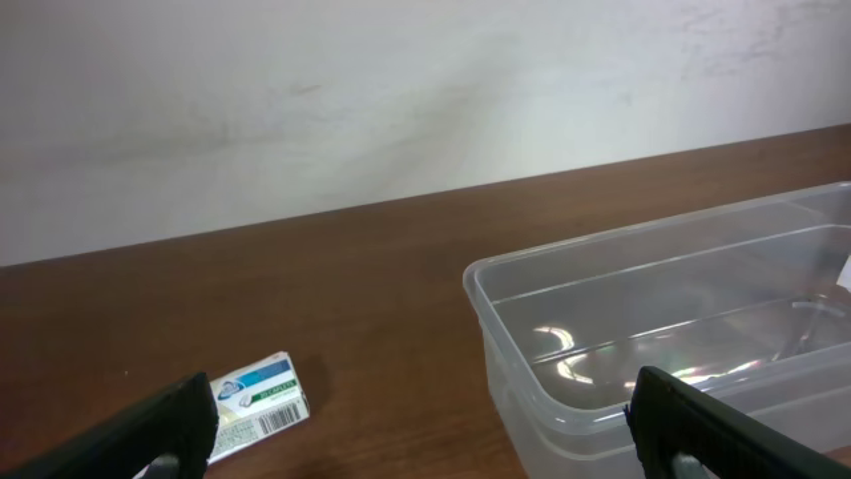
Prompt: Is the container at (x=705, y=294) at a distance of less than 10 cm from the tips of the gripper fingers?
Response: no

